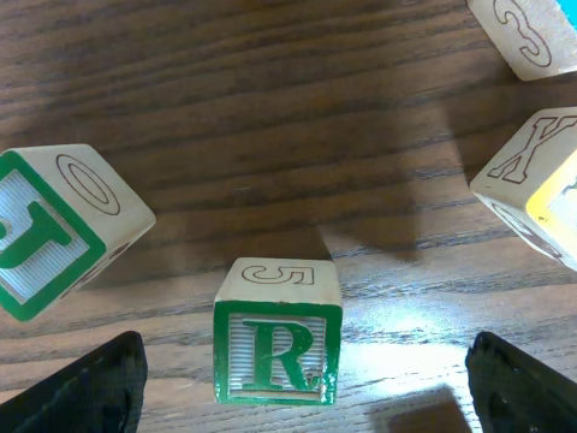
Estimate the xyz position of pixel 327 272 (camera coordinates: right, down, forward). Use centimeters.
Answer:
(1.1, 1.6, 10.9)

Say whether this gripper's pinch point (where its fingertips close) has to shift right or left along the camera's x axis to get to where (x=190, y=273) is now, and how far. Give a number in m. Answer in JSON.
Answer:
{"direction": "left", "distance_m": 0.033}

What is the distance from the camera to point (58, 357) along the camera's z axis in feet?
0.423

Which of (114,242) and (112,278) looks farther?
(112,278)

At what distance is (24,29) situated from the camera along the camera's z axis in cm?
10.7

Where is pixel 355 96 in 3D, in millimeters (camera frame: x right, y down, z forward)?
(19, -33, 108)

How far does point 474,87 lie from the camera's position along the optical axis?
106 mm

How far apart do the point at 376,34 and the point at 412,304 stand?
0.080 meters

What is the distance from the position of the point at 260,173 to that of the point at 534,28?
0.248 ft

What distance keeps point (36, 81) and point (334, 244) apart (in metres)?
0.096

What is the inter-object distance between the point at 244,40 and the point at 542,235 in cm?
9.0

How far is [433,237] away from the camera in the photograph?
0.116 m

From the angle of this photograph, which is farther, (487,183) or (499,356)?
(487,183)

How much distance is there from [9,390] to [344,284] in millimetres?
117

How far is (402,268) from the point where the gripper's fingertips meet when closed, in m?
0.043

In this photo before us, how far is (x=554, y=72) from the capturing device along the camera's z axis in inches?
3.53

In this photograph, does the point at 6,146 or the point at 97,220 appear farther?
the point at 6,146

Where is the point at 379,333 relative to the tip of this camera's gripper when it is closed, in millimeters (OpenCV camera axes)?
(26, 3, 28)

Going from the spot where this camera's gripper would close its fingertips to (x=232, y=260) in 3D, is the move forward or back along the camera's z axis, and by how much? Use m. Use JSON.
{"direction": "forward", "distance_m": 0.024}

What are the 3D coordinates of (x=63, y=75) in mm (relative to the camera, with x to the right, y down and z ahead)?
(-62, -39, 110)

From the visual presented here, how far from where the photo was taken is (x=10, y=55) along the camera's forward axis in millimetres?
109

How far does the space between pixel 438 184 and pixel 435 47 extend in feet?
0.123

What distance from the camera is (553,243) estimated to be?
0.087 metres

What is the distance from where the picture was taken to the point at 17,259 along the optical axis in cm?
8.9

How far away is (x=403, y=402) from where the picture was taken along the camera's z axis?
0.128 m
